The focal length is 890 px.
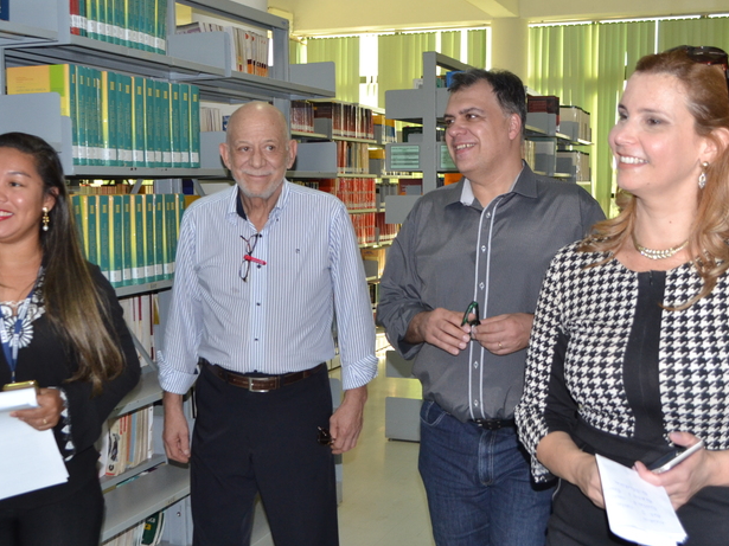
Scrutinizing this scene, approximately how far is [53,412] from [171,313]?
723mm

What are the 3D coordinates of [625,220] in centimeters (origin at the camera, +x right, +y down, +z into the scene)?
(45, -9, 154)

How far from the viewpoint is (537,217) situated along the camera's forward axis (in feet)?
7.25

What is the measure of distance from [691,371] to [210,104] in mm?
3212

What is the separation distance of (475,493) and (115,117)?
1704 mm

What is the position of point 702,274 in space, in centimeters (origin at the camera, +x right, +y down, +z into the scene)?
(51, 0, 137)

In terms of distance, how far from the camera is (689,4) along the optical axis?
34.7 feet

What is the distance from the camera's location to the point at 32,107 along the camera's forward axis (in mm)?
2529

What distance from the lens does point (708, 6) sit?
10485mm

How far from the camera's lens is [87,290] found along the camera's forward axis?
2016 millimetres

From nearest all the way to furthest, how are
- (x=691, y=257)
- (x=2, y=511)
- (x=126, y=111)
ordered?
(x=691, y=257), (x=2, y=511), (x=126, y=111)

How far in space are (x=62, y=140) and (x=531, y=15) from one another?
31.5 ft

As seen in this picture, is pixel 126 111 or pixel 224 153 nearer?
pixel 224 153

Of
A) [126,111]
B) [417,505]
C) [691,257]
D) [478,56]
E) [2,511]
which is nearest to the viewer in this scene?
[691,257]

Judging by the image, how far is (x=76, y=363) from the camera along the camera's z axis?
199 cm

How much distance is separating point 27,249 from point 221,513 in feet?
2.87

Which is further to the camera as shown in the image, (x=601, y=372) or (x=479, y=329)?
(x=479, y=329)

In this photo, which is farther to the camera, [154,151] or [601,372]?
[154,151]

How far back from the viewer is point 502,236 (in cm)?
221

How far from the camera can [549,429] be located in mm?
1531

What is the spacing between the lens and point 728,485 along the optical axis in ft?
4.28

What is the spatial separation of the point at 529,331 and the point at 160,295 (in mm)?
1779

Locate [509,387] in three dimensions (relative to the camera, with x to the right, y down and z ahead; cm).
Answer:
(34, 27, 211)
